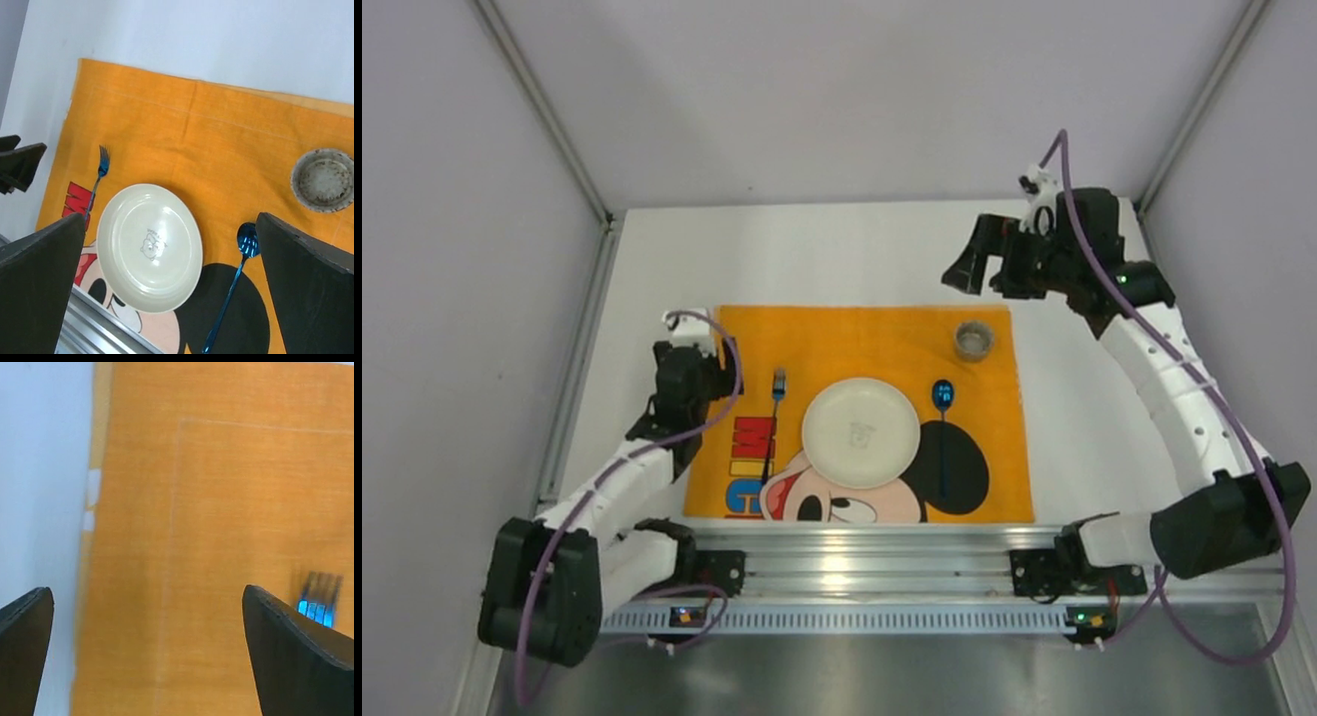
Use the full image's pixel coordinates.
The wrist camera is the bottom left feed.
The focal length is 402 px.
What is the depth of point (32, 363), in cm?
28.1
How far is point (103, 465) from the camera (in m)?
0.260
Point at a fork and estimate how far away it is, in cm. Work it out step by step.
Pixel: (319, 592)
Edge pixels: (298, 595), (336, 601)
Apparent size = √((336 − 298)² + (601 − 595)²) = 38 px
Physical size ≈ 2.3 cm
Distance = focal length × physical size / apparent size = 402 × 2.3 / 38 = 24.3 cm
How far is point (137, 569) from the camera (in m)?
0.242
